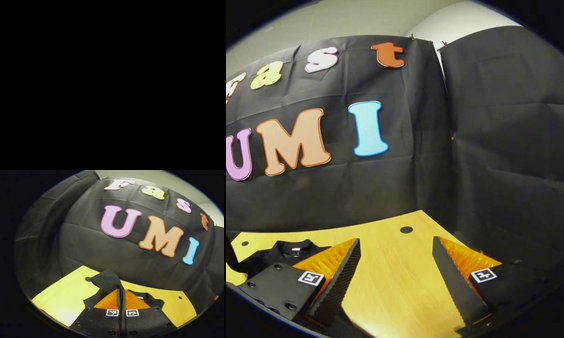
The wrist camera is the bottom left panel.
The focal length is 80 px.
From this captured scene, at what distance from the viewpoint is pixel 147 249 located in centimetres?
52.1

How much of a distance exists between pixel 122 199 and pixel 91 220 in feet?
1.185

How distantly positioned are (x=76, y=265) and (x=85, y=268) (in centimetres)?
19.7

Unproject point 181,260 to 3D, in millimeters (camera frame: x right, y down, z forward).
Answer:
(614, 69, 443)

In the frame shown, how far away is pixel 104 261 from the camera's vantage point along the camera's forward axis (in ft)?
2.040

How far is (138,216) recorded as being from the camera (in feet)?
1.630

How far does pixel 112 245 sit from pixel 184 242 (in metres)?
0.663

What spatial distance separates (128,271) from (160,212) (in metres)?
0.650

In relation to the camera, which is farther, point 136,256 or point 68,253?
point 68,253

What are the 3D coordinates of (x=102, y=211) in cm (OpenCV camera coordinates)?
(-10.1, -43.5, 56.7)

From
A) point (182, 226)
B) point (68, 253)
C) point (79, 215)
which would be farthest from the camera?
point (68, 253)

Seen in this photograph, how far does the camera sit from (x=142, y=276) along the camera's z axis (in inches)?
22.16

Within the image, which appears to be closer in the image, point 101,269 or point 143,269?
point 143,269

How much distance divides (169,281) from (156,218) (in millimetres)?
668

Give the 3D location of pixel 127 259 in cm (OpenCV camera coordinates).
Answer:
(11.8, 4.9, 57.4)

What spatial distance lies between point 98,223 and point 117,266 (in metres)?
0.450

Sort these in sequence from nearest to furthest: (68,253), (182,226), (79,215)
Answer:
1. (182,226)
2. (79,215)
3. (68,253)

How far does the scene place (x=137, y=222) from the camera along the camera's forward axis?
0.507 meters

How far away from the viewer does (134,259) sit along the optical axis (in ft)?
1.832

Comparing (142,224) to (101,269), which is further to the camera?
(101,269)

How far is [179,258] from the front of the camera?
44.6 cm

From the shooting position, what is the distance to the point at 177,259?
0.456 metres

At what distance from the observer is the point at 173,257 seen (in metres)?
0.467
